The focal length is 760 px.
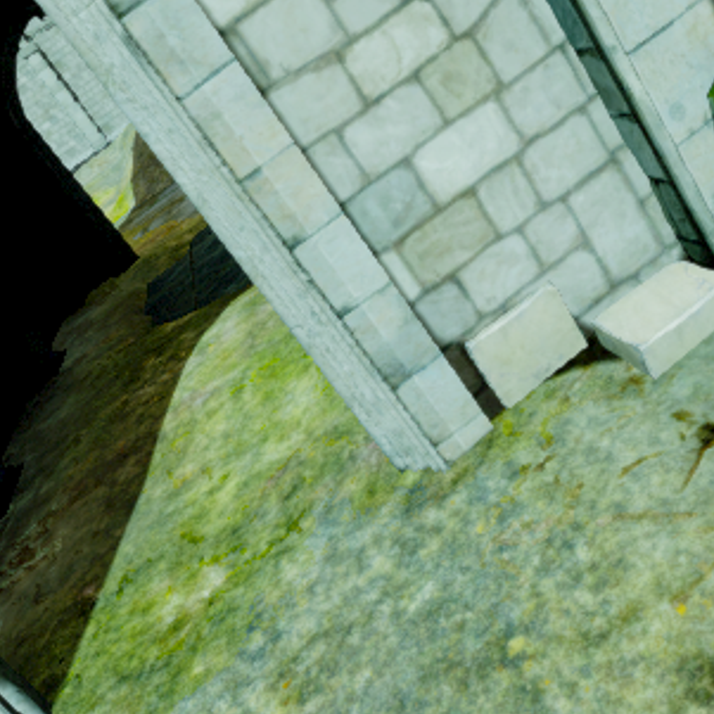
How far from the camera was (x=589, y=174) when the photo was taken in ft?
13.0

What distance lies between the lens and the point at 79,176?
116 ft

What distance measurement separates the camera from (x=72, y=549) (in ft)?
20.0

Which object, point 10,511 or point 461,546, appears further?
point 10,511

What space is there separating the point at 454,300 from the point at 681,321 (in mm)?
1094

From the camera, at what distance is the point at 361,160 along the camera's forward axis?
11.9ft

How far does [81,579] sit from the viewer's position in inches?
222

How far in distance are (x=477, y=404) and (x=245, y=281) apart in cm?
602

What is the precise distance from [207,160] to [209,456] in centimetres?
322

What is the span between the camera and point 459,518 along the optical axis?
3930mm

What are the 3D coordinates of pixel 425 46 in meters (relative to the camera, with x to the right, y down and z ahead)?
(0.33, -1.52, 3.50)

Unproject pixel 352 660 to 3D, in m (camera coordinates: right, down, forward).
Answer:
(-0.03, 1.30, 3.66)

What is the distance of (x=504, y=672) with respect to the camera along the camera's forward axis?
3.14 m

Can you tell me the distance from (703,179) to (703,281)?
0.51 m

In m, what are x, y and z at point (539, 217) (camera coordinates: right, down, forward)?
(0.96, -0.76, 3.97)

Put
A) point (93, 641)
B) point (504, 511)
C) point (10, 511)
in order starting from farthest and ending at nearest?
point (10, 511) → point (93, 641) → point (504, 511)

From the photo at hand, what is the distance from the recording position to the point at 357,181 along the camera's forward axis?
3.67 metres

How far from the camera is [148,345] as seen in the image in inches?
368

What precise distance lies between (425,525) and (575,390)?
1.03 metres

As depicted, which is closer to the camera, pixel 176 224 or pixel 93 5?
pixel 93 5

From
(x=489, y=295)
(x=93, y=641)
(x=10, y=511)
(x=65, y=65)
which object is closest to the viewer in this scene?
(x=489, y=295)

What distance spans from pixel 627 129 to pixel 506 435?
1.71m
